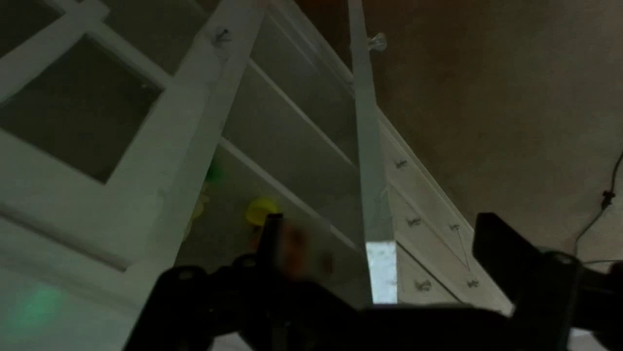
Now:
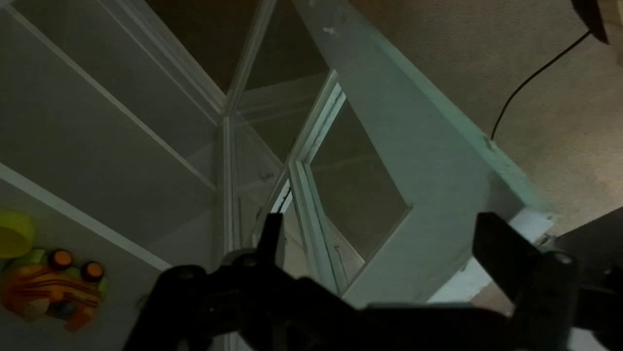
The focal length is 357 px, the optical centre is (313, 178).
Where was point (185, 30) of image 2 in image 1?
[340, 40]
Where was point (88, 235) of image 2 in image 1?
[303, 214]
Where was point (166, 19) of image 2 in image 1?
[326, 32]
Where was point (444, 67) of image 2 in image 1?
[590, 55]
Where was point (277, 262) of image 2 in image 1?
on the gripper
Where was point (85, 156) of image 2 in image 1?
[274, 149]
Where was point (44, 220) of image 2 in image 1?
[281, 203]
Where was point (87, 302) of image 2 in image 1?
[299, 256]
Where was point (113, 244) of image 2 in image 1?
[316, 220]
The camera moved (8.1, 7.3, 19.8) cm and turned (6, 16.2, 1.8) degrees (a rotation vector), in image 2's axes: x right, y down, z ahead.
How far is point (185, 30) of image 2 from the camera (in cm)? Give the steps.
Same point in image 1: (340, 40)
Lens distortion: small
With the camera's turn undone = (340, 40) rotated by (-6, -16.2, -1.8) degrees = (235, 80)
Parallax in x = 235 - 185 = 50 px
Pixels from centre = 235 - 313 = -78 px
Depth = (focal length * move right - pixels from centre * move ahead) / parallax = (357 * 8.1 - (-78) * 19.8) / 50 = (2891.7 - (-1544.4)) / 50 = 4436.1 / 50 = 88.7 cm
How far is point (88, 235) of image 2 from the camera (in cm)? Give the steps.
Same point in image 1: (303, 214)
Lens distortion: small
With the camera's turn undone = (303, 214) rotated by (-6, -16.2, -1.8) degrees = (199, 257)
Parallax in x = 199 - 88 = 111 px
Pixels from centre = 199 - 313 = -114 px
Depth = (focal length * move right - pixels from centre * move ahead) / parallax = (357 * 8.1 - (-114) * 19.8) / 111 = (2891.7 - (-2257.2)) / 111 = 5148.9 / 111 = 46.4 cm
